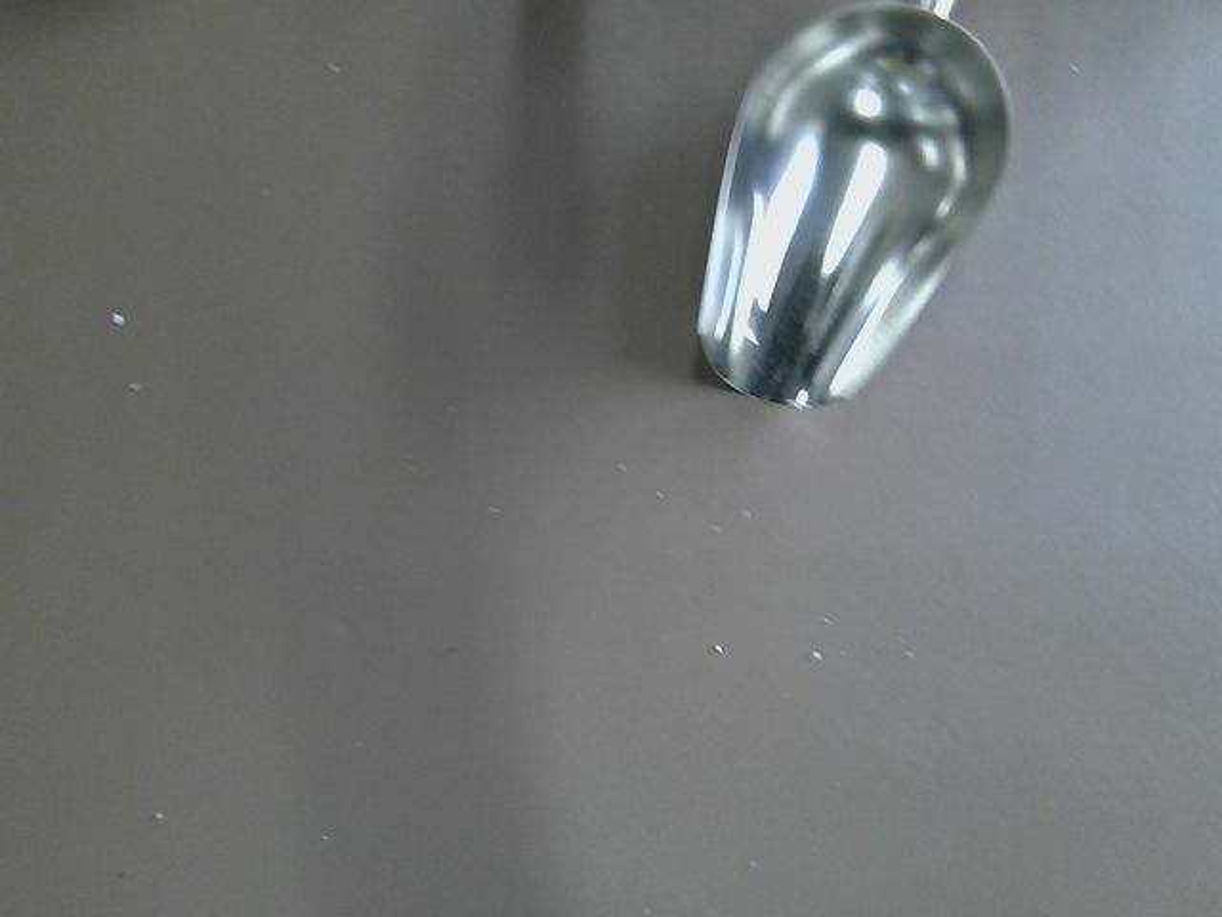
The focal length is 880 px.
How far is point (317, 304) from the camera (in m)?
0.351
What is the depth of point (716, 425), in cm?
35.4
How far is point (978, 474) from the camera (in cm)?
35.6
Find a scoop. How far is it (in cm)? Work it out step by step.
Position in the image: (867, 144)
Opposite edges: (724, 172), (972, 225)
Size in pixels = √((972 − 724)² + (225 − 172)²) = 254 px
Physical size ≈ 9.3 cm
Depth = focal length × physical size ÷ size in pixels = 880 × 9.3 ÷ 254 = 32.2 cm
